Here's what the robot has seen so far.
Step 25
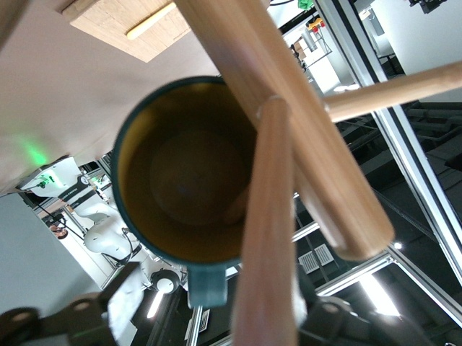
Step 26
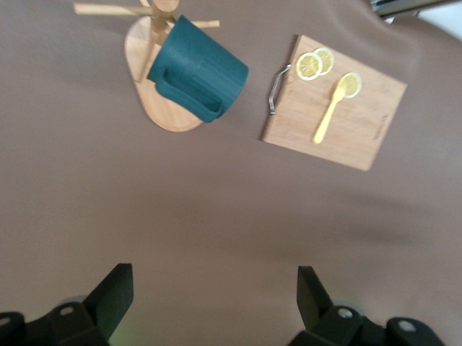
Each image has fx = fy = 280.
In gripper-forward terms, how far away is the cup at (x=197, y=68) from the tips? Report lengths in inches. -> The cup at (x=197, y=68): 3.7 inches.
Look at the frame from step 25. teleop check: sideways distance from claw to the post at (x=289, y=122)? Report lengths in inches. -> Close to 1.1 inches right.
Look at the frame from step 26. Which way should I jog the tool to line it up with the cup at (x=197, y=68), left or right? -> Easy: left.
